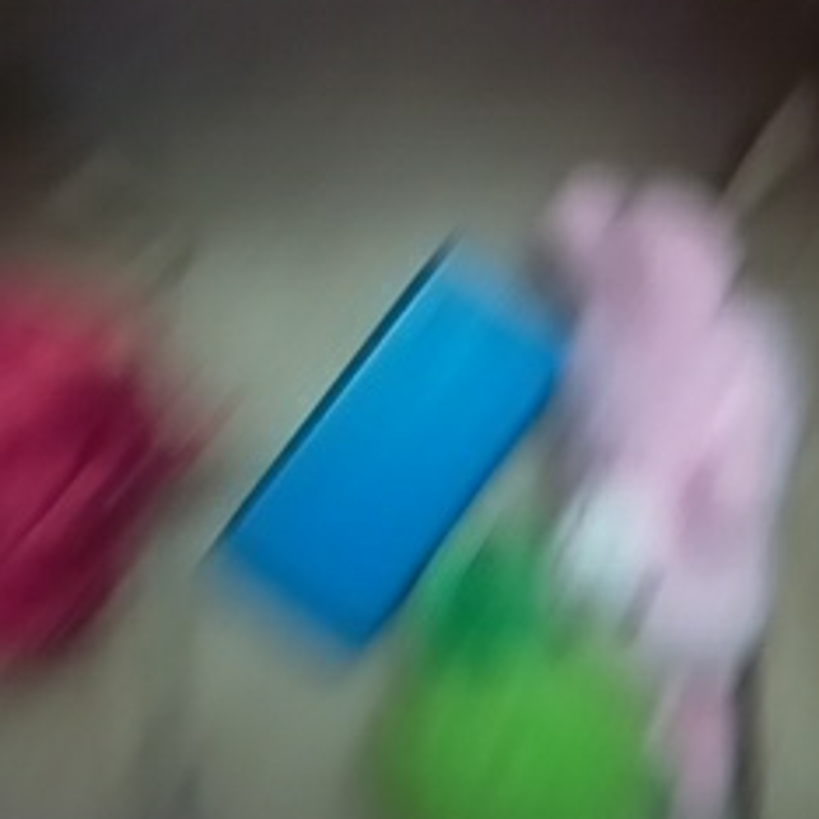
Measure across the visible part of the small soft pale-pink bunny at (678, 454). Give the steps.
Actual size ~ 11.6 cm
Edges: (672, 185), (687, 811)
Size in the image = sqrt((687 - 672)**2 + (811 - 185)**2) = 626 px
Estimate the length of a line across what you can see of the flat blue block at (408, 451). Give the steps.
Actual size ~ 3.0 cm
Edges: (330, 392), (475, 501)
Size in the image = sqrt((475 - 330)**2 + (501 - 392)**2) = 181 px
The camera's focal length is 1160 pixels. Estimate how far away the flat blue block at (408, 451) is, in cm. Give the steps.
Distance = focal length * actual size / size in the image = 1160 * 3.0 / 181 = 19.2 cm
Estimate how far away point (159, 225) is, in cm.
20.7
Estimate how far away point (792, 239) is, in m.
0.218
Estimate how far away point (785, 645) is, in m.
0.212
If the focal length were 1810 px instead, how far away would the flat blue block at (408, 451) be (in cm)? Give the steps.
Distance = focal length * actual size / size in the image = 1810 * 3.0 / 181 = 30.0 cm
